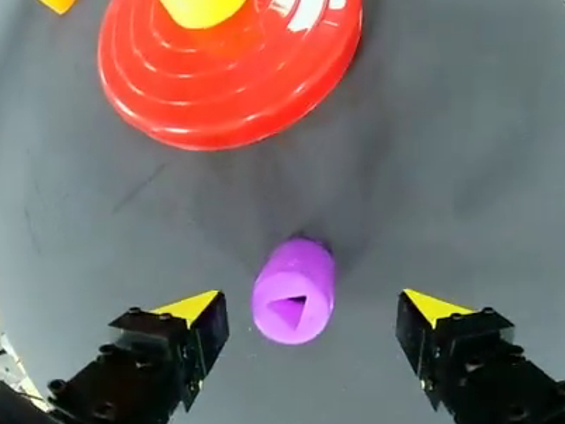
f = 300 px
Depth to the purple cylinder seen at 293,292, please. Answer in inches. 4.3 in
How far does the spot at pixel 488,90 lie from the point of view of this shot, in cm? 13.5 cm
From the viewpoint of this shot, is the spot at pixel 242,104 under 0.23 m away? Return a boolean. True
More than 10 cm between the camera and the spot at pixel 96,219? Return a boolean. True
